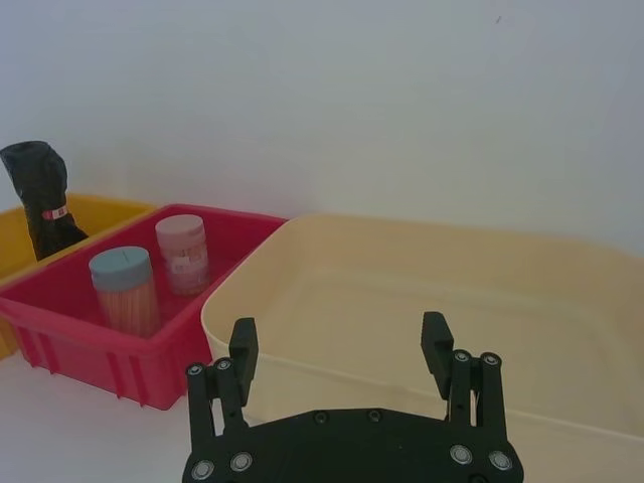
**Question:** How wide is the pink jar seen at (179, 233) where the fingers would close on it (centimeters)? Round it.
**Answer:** Approx. 4 centimeters.

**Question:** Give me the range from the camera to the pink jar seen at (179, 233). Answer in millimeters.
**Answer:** Approx. 404 millimeters.

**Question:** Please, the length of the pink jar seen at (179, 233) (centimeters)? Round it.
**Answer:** Approx. 9 centimeters.

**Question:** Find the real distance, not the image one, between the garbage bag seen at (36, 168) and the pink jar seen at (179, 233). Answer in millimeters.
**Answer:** Approx. 162 millimeters.

